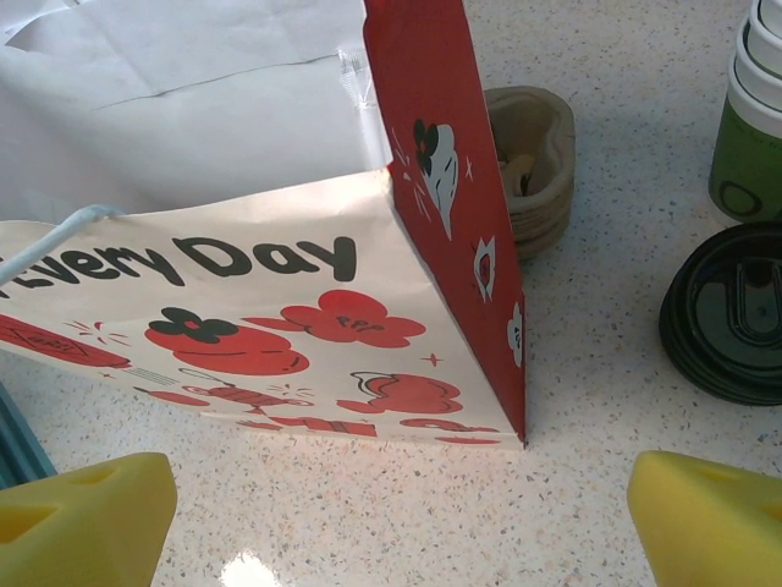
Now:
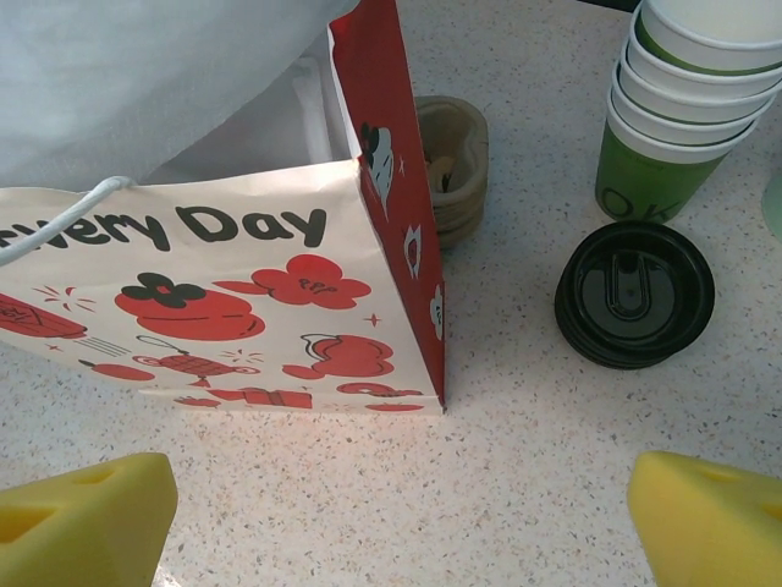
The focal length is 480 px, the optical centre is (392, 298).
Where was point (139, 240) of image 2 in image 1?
[150, 274]
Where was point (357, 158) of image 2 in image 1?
[387, 167]
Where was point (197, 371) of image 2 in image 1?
[249, 401]
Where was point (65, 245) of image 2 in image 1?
[76, 280]
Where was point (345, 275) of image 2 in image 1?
[390, 313]
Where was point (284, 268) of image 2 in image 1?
[316, 304]
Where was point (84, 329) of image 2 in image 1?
[128, 361]
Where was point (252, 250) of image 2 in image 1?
[274, 285]
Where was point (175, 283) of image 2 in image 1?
[202, 318]
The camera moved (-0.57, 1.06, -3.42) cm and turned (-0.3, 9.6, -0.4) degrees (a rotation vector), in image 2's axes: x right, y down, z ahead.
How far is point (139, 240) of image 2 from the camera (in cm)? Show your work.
In image 1: (150, 274)
Lens distortion: small
Without the rotation = (150, 274) rotated by (0.3, -9.6, 0.4) degrees = (39, 267)
Parallax in x = 39 - 139 = -100 px
Pixels from centre = 39 - 392 = -353 px
Depth = (focal length × move right - pixels from centre × move ahead) / parallax = (480 × (-0.57) - (-353) × (-3.42)) / (-100) = (-273.6 - 1207.26) / (-100) = -1480.86 / (-100) = 14.8 cm
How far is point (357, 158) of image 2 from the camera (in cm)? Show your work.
In image 1: (387, 167)
Lens distortion: small
Without the rotation = (387, 167) rotated by (0.3, -9.6, 0.4) degrees = (307, 162)
Parallax in x = 307 - 357 = -50 px
Pixels from centre = 307 - 392 = -85 px
Depth = (focal length × move right - pixels from centre × move ahead) / parallax = (480 × (-0.57) - (-85) × (-3.42)) / (-50) = (-273.6 - 290.7) / (-50) = -564.3 / (-50) = 11.3 cm
